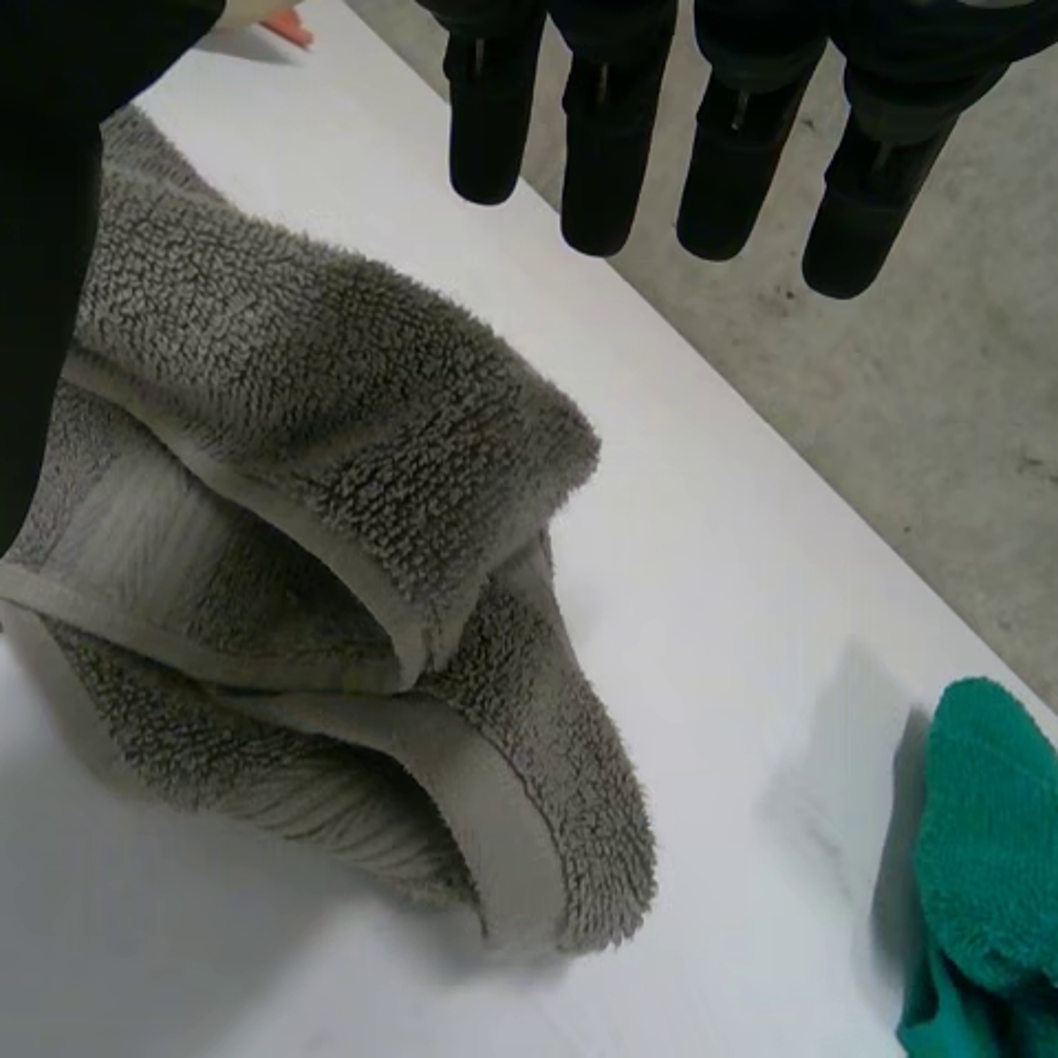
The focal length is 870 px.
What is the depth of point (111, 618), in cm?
19.7
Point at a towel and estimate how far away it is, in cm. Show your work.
Location: (311, 441)
Endpoints: (247, 820), (466, 312)
Size in pixels = sqrt((466 - 247)**2 + (820 - 312)**2) = 553 px
True size ~ 11.8 cm
Distance = focal length * true size / size in pixels = 870 * 11.8 / 553 = 18.6 cm
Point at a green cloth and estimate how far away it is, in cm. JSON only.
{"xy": [1026, 884], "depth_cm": 27.5}
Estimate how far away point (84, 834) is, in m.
0.172
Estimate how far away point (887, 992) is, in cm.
29.1
